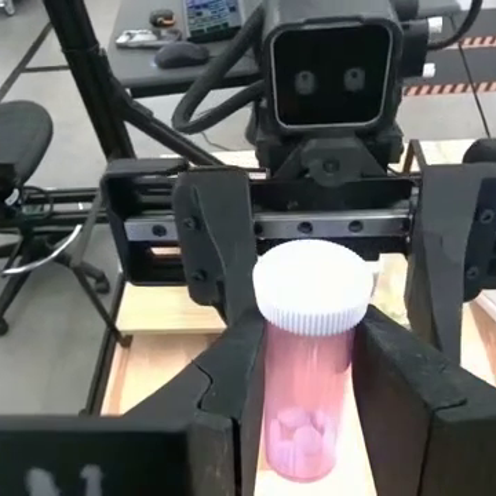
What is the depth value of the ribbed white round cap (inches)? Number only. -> 3.7
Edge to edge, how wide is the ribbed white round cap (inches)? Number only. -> 1.0
